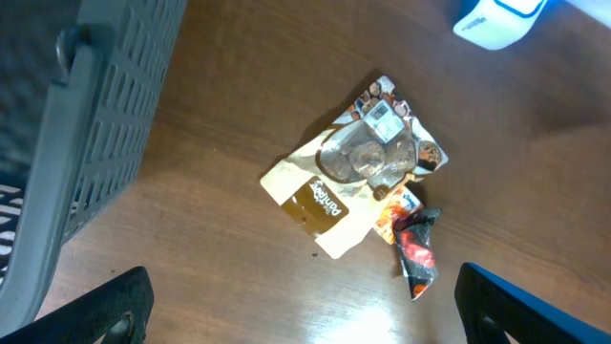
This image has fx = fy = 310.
Query: In the real world, how long is the snack packet located at column 331, row 184? Tell me briefly.
Result: Best guess, 221mm.
Query: Set the gripper width for the snack packet located at column 331, row 184: how wide is it? Answer in a sentence.
Result: I'd estimate 133mm.
Query: Give me the range from the camera to the snack packet located at column 331, row 184. Tell me briefly.
Result: Around 418mm.
